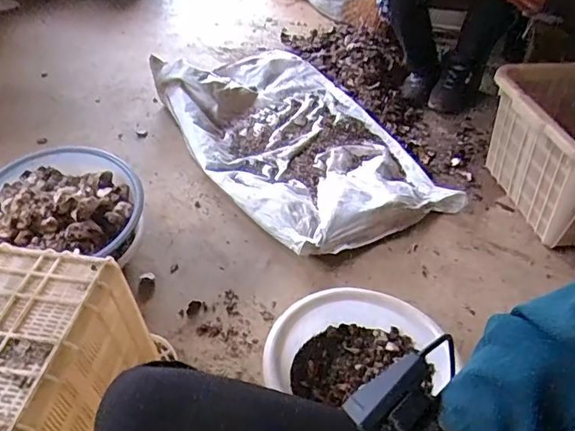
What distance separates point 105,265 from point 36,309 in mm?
100

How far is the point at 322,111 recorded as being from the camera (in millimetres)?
1571

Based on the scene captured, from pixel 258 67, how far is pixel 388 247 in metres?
0.89

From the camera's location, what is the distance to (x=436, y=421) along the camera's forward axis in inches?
13.97

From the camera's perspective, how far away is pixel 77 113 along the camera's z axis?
154.9cm

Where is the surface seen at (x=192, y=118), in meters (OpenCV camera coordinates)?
(-0.278, -0.284, 1.448)

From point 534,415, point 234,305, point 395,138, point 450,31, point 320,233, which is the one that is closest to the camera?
point 534,415

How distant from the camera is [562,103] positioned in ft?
4.22

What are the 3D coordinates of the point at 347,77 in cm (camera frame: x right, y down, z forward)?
(20.0, -46.1, 165.5)

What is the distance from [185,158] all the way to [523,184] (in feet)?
2.89

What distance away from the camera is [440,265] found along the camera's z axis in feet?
3.67

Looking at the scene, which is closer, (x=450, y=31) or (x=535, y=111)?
(x=535, y=111)

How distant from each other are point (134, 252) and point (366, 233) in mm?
520

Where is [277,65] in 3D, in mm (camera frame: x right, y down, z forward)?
(-35, -530, 1748)

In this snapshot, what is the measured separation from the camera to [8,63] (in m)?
1.77

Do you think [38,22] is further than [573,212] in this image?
Yes

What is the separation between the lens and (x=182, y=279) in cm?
106.6

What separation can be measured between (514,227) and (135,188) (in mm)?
915

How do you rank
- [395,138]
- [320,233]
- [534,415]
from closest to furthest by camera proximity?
[534,415] → [320,233] → [395,138]

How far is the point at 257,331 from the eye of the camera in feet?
3.18

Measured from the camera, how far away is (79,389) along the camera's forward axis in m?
0.61

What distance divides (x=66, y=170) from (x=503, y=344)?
0.95 meters

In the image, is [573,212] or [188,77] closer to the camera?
[573,212]
